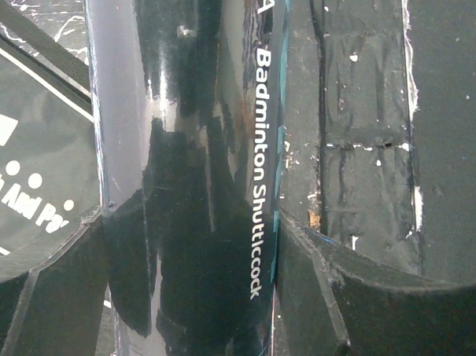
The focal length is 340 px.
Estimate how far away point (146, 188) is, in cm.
9.6
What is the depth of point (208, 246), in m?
0.10
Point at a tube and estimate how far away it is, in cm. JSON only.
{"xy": [187, 34], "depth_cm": 8.5}
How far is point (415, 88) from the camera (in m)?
0.26
